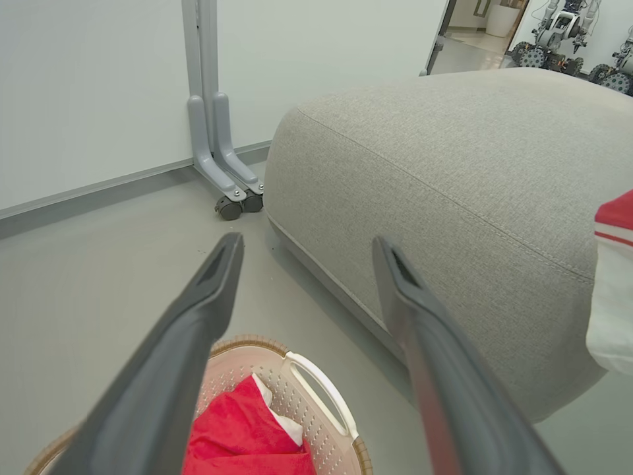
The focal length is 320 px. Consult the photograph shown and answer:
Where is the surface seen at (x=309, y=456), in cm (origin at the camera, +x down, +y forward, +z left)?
(26.1, 38.7, 0.8)

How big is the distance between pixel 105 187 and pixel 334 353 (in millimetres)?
611

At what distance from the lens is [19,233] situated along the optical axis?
2.076ft

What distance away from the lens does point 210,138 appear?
807 millimetres

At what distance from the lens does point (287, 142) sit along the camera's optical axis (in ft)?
1.728

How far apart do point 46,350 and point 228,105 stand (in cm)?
63.2

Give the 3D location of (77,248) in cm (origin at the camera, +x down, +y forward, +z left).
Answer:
(2.3, 63.3, 49.6)

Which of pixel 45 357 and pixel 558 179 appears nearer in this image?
pixel 558 179

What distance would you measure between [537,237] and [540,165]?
0.124 metres

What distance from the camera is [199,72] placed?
2.296ft

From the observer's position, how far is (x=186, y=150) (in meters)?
0.788

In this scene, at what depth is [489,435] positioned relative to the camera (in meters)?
0.055

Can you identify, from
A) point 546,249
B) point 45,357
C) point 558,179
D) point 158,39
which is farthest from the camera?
point 158,39

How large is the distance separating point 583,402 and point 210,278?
74.4 cm

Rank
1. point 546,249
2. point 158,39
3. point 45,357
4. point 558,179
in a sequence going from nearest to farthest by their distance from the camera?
point 546,249 < point 558,179 < point 45,357 < point 158,39

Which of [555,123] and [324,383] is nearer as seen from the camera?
[324,383]

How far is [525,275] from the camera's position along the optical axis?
1.088 ft

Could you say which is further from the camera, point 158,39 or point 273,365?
point 158,39

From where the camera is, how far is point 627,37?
270.9 cm

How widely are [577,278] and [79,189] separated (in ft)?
2.775

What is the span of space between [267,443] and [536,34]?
13.308 ft

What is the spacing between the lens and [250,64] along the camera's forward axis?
2.538ft

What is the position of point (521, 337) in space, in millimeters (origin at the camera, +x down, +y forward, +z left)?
(102, 340, -210)
